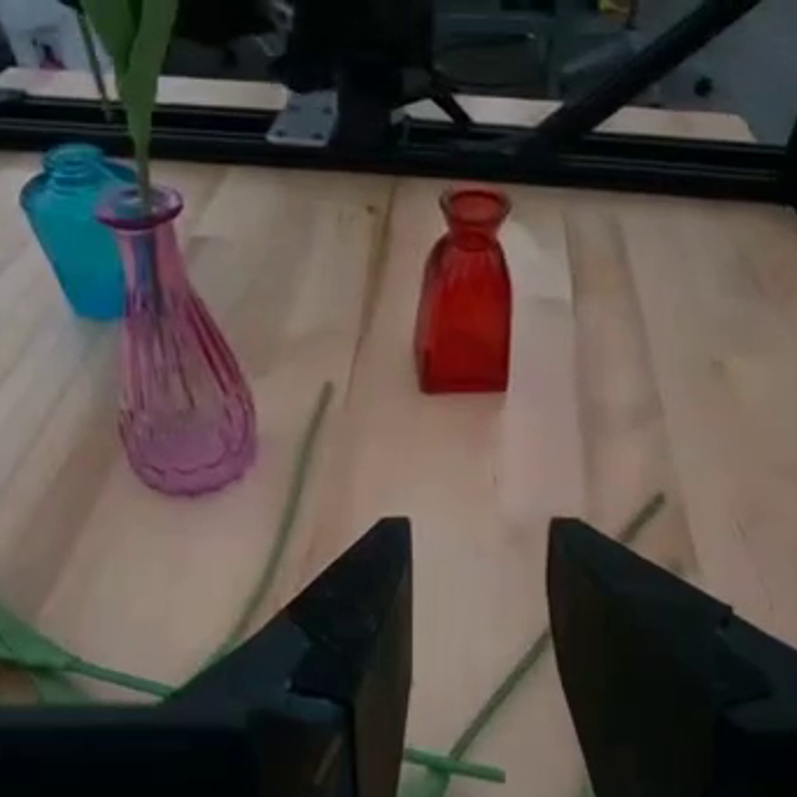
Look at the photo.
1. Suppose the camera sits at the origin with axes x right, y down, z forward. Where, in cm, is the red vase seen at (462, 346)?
(2.5, -4.5, 42.5)
